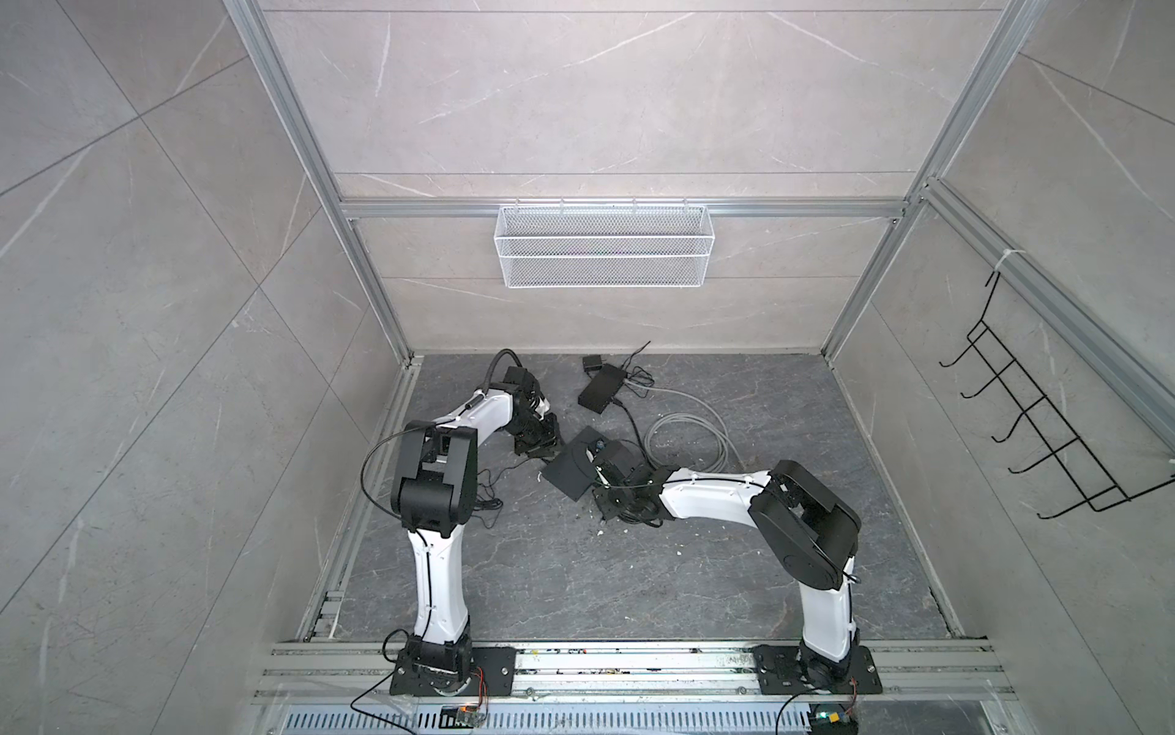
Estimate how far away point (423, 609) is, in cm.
62.4
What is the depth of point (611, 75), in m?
0.766
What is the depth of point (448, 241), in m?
1.014
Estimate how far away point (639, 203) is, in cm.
92.0
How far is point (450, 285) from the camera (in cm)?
110.4
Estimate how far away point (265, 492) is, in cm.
76.6
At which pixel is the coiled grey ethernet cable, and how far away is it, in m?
(723, 435), 1.044 m
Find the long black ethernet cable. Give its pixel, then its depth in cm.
(613, 399), 112.2 cm
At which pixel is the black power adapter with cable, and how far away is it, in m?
(592, 363), 1.200 m
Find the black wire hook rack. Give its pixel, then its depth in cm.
(1100, 491), 59.2 cm
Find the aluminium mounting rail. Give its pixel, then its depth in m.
(292, 672), 0.757 m
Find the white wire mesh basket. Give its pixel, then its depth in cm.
(531, 254), 95.9 cm
